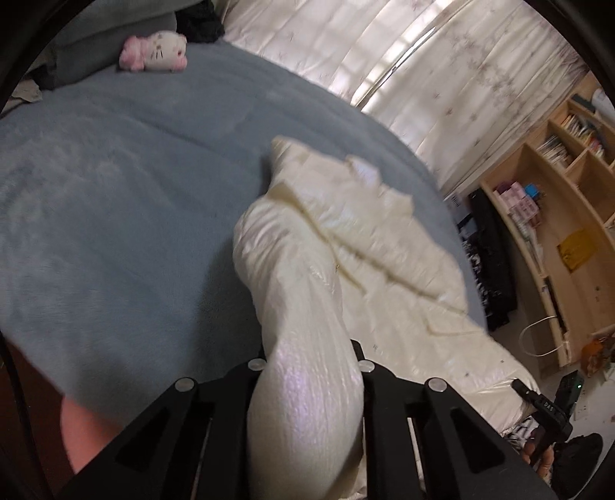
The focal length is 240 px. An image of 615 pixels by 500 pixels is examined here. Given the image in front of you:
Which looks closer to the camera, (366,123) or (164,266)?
(164,266)

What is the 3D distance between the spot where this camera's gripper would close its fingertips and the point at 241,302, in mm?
148

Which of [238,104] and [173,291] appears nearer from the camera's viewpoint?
[173,291]

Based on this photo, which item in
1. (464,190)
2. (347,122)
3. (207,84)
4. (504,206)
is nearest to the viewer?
(207,84)

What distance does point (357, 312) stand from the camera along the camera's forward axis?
29.8 centimetres

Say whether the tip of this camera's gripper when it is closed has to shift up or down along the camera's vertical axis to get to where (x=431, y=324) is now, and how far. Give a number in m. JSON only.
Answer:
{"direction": "down", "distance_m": 0.082}

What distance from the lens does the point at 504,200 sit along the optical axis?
1051mm

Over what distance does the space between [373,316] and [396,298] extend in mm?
79

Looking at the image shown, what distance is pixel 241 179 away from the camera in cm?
36.2

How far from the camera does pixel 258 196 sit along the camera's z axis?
0.36 metres

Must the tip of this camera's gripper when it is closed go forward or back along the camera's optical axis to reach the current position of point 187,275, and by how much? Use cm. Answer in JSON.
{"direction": "forward", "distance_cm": 10.7}

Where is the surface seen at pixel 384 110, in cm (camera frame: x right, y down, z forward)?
(47.7, -91.3, 118.5)

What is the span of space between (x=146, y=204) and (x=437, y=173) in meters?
1.57

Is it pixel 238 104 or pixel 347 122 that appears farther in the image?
pixel 347 122

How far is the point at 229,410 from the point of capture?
0.180 ft

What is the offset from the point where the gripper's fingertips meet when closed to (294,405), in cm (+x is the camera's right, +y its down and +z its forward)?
(-0.3, 0.6, -7.3)

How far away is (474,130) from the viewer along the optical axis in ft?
3.29

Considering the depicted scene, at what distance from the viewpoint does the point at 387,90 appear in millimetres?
1087

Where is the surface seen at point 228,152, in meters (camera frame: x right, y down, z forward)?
(-0.143, -0.197, 0.384)

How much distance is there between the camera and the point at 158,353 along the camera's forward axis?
179 mm

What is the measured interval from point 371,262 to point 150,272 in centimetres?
31.7

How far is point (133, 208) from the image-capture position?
0.762ft

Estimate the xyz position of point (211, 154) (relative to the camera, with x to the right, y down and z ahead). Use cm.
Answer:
(-16.4, -18.1, 35.5)

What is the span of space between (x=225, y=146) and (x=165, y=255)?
25.9 centimetres

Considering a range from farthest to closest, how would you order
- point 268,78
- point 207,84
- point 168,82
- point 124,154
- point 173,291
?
1. point 268,78
2. point 207,84
3. point 168,82
4. point 124,154
5. point 173,291

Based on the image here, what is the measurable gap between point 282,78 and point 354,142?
46.8 cm

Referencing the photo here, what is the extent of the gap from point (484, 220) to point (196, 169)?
1.42 meters
